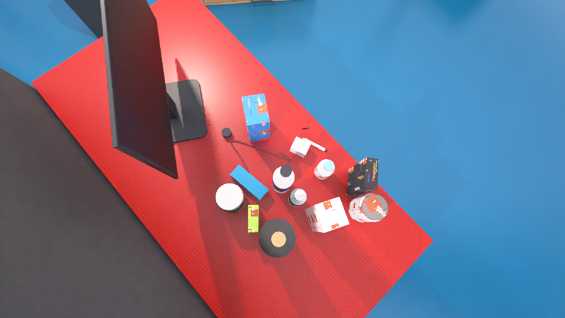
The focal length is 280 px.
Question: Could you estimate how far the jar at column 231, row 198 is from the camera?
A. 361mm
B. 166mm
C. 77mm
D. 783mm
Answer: D

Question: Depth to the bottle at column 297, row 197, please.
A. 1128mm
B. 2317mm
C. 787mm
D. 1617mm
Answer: C

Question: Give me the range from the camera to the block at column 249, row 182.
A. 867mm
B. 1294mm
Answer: A

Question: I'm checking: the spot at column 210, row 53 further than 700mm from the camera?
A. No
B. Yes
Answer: B

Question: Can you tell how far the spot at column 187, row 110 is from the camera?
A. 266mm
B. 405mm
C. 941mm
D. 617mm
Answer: C

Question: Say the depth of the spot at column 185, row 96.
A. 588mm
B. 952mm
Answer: B

